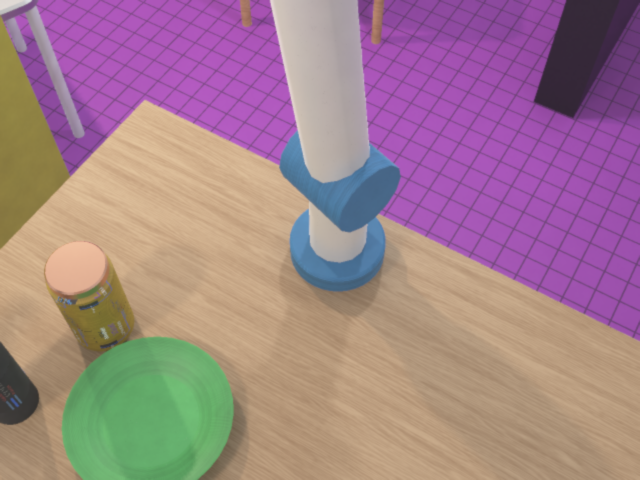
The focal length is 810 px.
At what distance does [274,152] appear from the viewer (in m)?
2.096

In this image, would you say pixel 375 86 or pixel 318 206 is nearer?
pixel 318 206

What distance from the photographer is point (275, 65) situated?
2264 millimetres

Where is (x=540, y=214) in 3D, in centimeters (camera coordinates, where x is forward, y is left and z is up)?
(199.0, -54.3, 6.3)

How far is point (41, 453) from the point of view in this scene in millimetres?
974

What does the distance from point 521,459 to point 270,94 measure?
145.1 centimetres

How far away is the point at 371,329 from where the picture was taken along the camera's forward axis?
1.063 metres

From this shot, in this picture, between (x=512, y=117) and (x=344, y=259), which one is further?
(x=512, y=117)

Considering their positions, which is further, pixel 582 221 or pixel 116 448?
pixel 582 221

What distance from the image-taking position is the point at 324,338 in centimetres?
105.6

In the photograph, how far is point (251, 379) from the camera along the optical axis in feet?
3.363

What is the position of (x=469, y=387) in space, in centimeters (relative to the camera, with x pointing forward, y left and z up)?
(101.9, -18.8, -18.6)

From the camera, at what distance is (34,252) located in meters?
1.128

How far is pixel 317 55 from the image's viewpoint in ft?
2.392

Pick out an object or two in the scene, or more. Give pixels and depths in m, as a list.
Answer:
- jar [89, 295]: 0.931 m

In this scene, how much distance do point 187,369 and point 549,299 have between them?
488 mm

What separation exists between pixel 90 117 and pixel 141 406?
133.6 centimetres

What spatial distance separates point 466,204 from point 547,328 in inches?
38.10
